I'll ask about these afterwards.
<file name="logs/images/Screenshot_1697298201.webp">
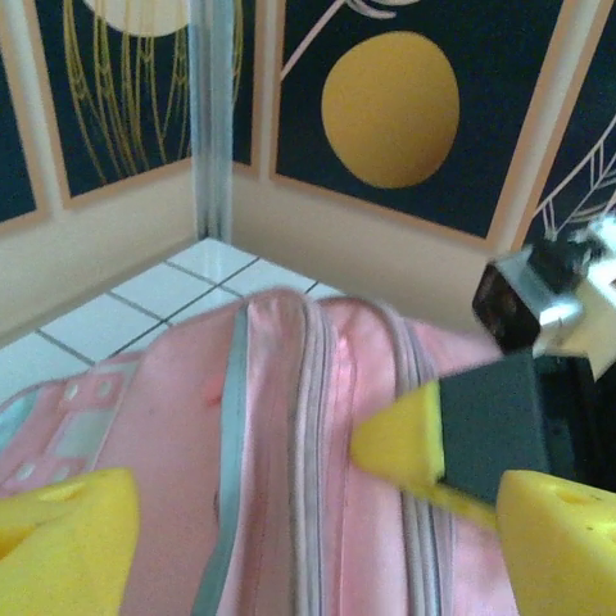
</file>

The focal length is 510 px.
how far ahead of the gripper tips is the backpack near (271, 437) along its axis 8.1 cm.
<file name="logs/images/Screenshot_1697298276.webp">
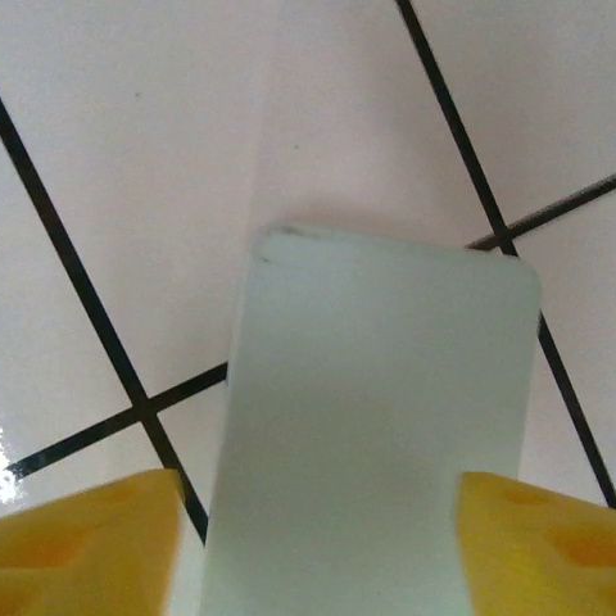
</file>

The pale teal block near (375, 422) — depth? 11.0 cm.
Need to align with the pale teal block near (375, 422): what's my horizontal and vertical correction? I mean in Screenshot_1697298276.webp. Right 1.3 cm and up 0.2 cm.
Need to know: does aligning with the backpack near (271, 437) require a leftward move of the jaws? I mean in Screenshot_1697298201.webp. Yes.
